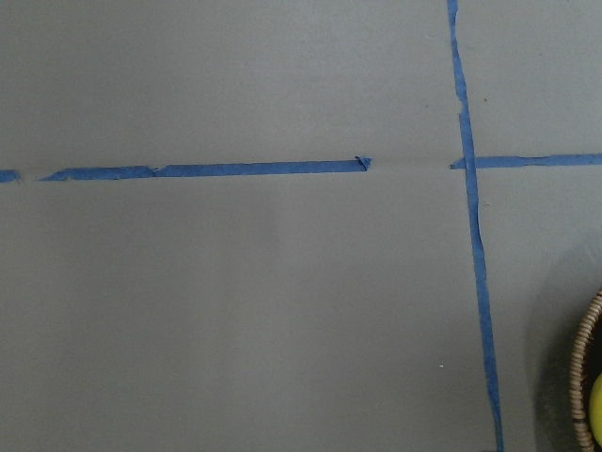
Depth to pixel (214,133), please. Reply in plain English.
That's 14.1 inches.
How far off is pixel (214,133) from pixel (105,113)? Reply in plain English.
It's about 3.5 inches.
What's the range from the camera to pixel (421,436)? Reply in plain English.
Its depth is about 13.4 inches.
How far is pixel (200,359) from pixel (83,436)? Reply in plain English.
About 3.9 inches.
need distance pixel (421,436) to pixel (218,286)
Reply in plain English.
Just about 7.8 inches.
